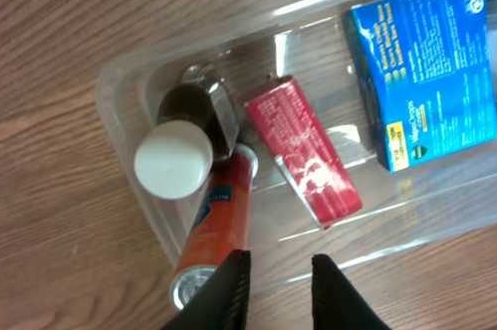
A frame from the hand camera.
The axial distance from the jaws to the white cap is 4 cm.
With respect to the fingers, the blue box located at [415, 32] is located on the right.
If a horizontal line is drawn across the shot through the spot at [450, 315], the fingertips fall above it.
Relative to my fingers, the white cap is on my left.
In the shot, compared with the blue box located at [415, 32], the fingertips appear lower.
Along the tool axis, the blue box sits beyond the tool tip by 14 cm.
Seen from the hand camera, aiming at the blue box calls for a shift up.
